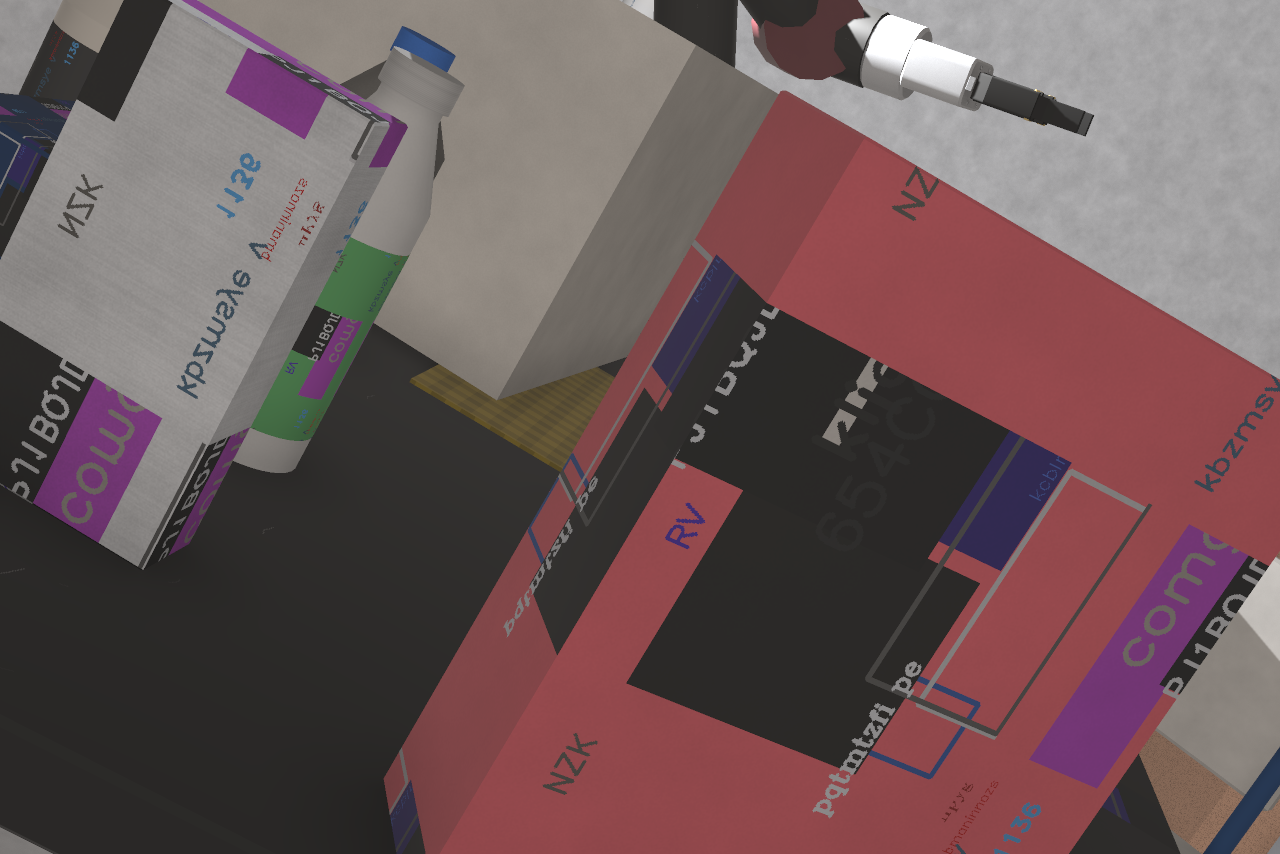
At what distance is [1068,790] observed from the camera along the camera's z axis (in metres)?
0.452

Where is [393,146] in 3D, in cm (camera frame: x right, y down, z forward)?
(-7.6, -8.6, 50.3)

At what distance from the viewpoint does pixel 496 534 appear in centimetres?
71.1

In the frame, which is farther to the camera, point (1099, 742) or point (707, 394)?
point (1099, 742)

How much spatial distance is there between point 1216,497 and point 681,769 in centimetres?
15.6

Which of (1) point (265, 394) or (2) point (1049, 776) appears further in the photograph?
(1) point (265, 394)

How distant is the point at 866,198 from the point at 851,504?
0.077 m

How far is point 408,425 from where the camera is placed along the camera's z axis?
0.786m

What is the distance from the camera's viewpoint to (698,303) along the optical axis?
0.411 metres

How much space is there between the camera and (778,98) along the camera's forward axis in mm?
420

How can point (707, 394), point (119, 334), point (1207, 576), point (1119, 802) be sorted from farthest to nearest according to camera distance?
point (1119, 802) → point (119, 334) → point (1207, 576) → point (707, 394)

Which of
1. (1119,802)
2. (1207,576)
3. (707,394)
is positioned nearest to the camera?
(707,394)

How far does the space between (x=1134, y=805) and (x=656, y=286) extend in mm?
644

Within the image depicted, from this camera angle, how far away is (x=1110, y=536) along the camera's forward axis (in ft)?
1.390

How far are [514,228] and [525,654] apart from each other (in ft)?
1.661

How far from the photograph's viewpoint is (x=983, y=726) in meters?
0.437

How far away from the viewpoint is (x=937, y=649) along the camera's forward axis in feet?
1.390

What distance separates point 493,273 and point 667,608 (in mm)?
521

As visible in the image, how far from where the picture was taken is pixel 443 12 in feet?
2.908

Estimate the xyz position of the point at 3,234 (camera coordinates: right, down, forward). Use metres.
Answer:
(-0.234, -0.071, 0.602)

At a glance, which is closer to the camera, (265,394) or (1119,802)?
(265,394)

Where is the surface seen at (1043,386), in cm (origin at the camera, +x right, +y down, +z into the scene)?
(9.9, -1.0, 40.2)

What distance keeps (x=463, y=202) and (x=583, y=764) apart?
0.534 metres
